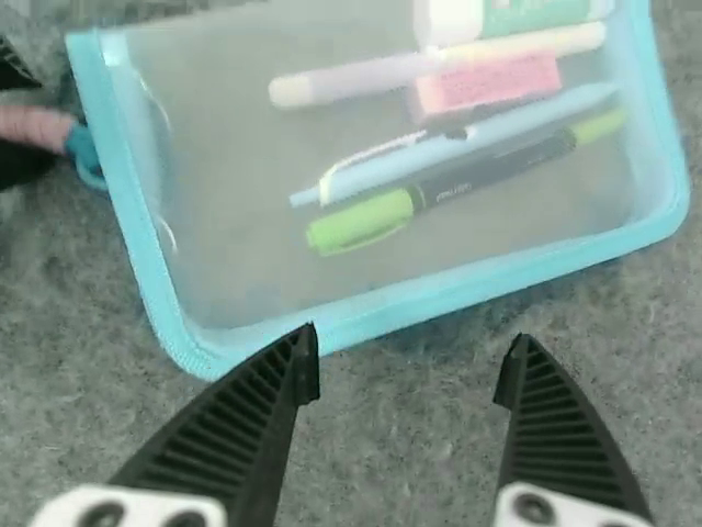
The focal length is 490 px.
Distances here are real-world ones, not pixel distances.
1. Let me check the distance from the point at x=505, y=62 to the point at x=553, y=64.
Best guess: 0.02 m.
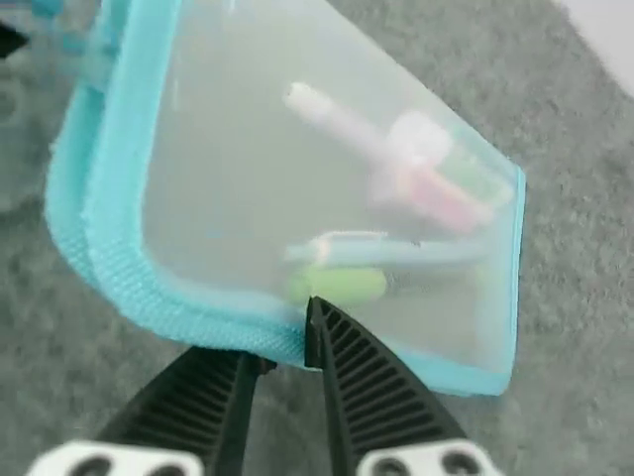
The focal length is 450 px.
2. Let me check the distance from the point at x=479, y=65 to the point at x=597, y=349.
Best guess: 0.18 m.
